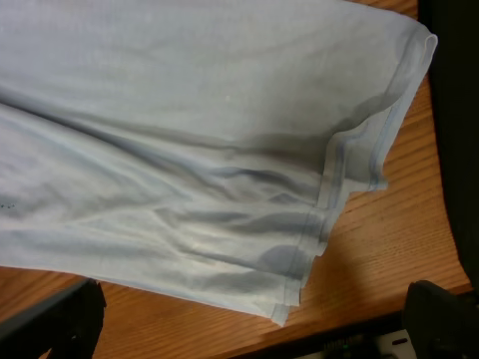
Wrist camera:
Relative to the jaws, the side-to-side position of the fabric located at (169, 129) is 3.1 inches to the left.
The fabric located at (169, 129) sits 11.7 inches from the camera.
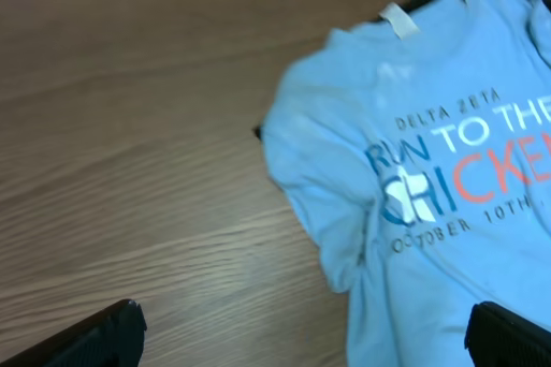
Relative to the jaws, the side-to-side position of the blue cloth located at (457, 135) is 7.2 inches to the right.
The blue cloth located at (457, 135) sits 16.6 inches from the camera.
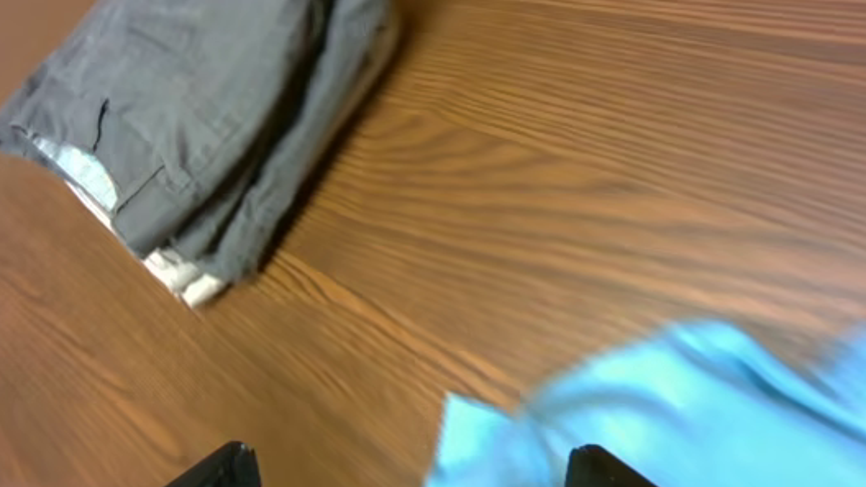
Relative to the jaws, the side-to-side position of the blue cloth located at (796, 458) is 6.2 inches to the right.
The fabric located at (182, 107) sits 13.3 inches from the camera.
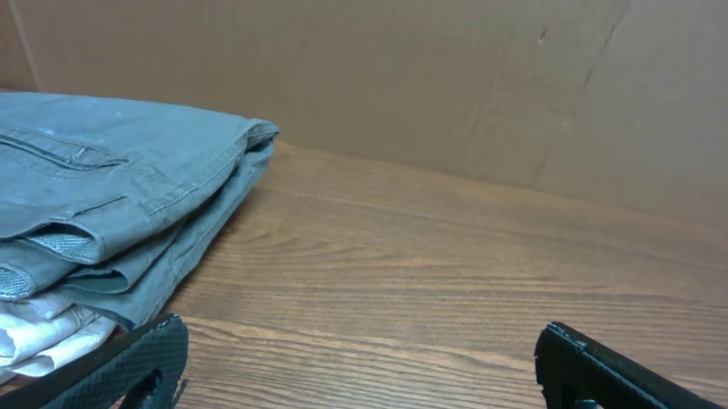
Relative to the jaws, the side-to-side position of the blue fabric located at (130, 174) is 7.0 inches to the left.
The blue fabric located at (130, 174) sits 10.9 inches from the camera.
